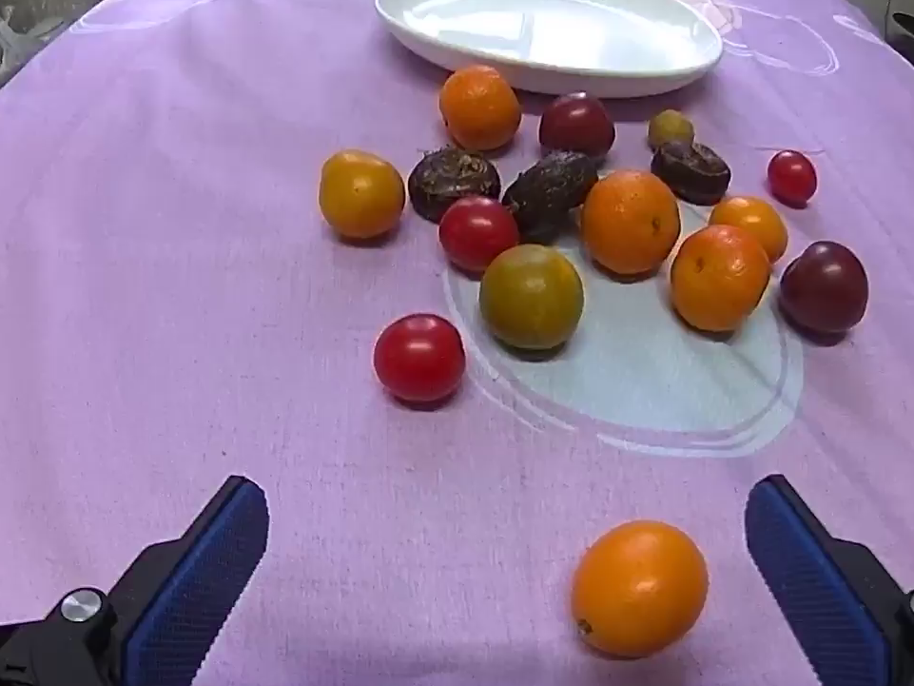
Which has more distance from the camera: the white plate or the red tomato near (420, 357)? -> the white plate
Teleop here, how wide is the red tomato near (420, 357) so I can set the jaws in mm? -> 30 millimetres
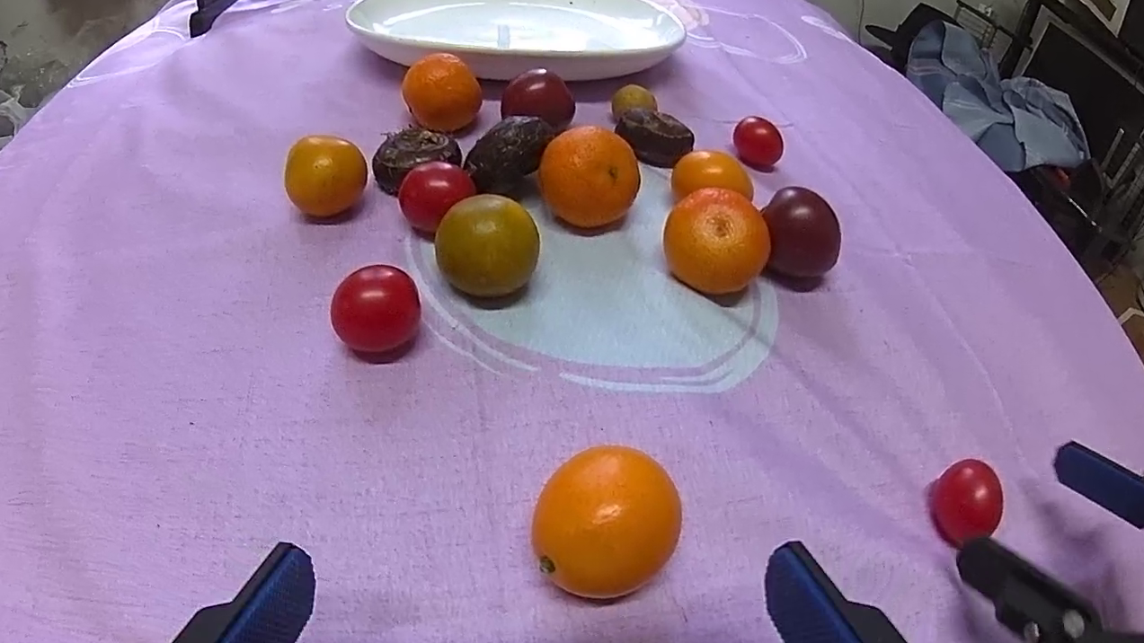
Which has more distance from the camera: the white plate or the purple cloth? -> the white plate
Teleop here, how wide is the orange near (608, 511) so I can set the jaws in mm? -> 36 millimetres
